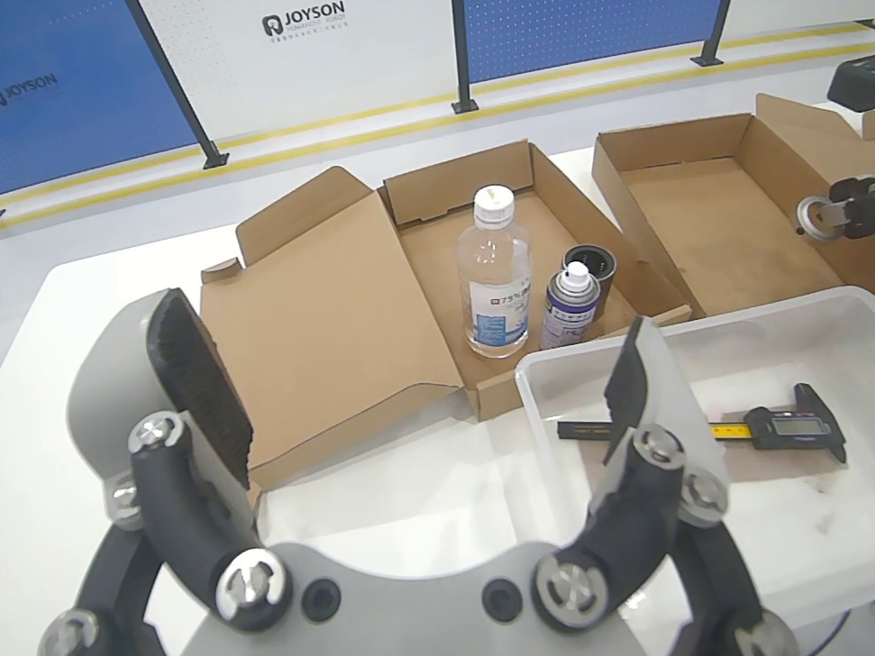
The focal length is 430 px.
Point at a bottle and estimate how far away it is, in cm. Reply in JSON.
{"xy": [495, 288], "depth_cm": 37.0}
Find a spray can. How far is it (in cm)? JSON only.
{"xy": [572, 306], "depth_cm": 36.6}
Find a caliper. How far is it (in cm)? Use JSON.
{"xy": [789, 426], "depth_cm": 34.5}
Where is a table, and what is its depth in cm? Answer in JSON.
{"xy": [24, 387], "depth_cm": 51.8}
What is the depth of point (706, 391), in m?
0.392
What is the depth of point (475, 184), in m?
0.584
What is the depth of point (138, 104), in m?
2.223
